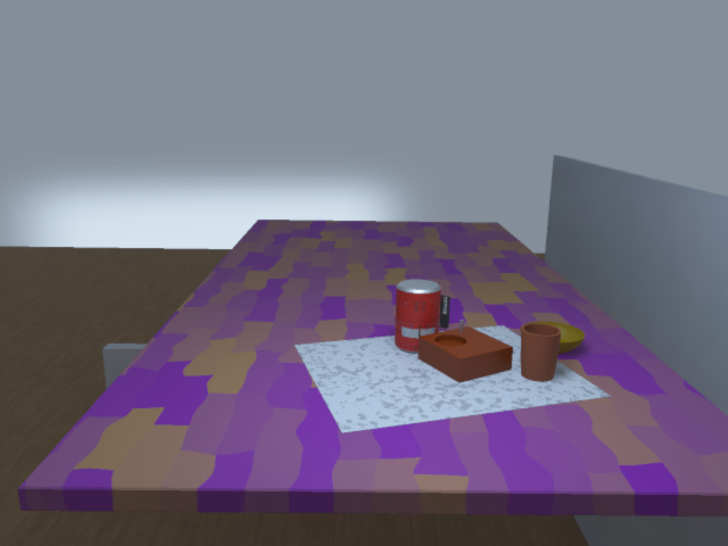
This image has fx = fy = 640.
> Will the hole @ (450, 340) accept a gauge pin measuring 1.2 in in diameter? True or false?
true
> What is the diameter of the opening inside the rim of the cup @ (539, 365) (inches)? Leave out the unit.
2.0
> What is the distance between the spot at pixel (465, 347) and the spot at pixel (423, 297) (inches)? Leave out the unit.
4.2
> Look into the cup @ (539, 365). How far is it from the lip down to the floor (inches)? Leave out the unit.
2.7
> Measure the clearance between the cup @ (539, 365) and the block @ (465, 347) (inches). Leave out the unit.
0.5
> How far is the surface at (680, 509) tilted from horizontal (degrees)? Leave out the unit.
89
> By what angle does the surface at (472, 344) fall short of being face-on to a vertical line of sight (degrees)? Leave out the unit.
1
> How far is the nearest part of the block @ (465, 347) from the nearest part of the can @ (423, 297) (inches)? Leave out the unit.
0.3
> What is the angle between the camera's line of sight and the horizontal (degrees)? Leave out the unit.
15
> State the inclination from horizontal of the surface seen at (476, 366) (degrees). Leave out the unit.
90
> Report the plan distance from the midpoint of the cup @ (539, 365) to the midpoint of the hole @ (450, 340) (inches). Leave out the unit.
5.4
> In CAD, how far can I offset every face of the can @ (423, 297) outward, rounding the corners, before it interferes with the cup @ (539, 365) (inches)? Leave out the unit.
5.7
